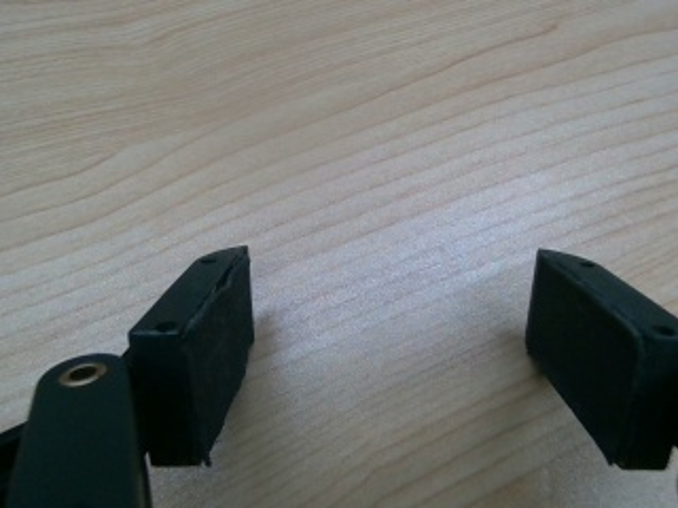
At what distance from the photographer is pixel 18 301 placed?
0.110m

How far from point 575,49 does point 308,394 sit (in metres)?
0.146

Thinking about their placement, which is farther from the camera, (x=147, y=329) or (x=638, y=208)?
(x=638, y=208)

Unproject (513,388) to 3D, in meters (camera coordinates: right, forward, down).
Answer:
(0.038, 0.099, 0.029)

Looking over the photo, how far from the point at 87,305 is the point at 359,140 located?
8.4cm

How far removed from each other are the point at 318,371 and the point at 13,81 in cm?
13.8

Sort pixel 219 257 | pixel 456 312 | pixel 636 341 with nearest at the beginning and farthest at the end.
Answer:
pixel 636 341 < pixel 219 257 < pixel 456 312

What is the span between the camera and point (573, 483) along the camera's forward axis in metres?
0.090

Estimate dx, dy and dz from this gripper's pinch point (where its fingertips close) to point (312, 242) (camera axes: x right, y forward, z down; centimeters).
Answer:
(-1.9, 0.6, -0.9)

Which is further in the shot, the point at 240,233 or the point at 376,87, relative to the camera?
the point at 376,87

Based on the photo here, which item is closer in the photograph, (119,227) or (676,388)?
(676,388)

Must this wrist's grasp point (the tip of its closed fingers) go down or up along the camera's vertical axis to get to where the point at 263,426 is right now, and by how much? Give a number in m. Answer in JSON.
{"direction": "down", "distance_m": 0.030}

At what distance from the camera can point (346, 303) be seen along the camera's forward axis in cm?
10.9

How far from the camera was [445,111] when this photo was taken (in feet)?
0.466

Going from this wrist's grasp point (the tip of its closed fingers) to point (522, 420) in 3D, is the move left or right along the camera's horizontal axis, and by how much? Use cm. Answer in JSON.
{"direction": "right", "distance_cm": 2.6}

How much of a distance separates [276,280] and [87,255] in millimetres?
49

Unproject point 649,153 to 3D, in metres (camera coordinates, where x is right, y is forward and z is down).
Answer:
(0.091, 0.133, -0.030)

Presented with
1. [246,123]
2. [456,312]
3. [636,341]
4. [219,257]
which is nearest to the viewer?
[636,341]

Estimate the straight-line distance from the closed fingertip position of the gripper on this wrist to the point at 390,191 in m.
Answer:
0.028

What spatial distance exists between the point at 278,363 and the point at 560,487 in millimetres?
63

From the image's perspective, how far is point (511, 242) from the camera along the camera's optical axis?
11.8 centimetres

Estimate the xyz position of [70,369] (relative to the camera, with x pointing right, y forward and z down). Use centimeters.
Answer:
(-3.8, 6.5, 1.6)

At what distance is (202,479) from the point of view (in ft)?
0.298

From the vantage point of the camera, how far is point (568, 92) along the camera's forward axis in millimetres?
146

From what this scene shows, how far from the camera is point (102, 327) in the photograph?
0.350 feet

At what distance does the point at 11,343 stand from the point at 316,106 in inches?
4.02

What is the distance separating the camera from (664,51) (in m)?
0.156
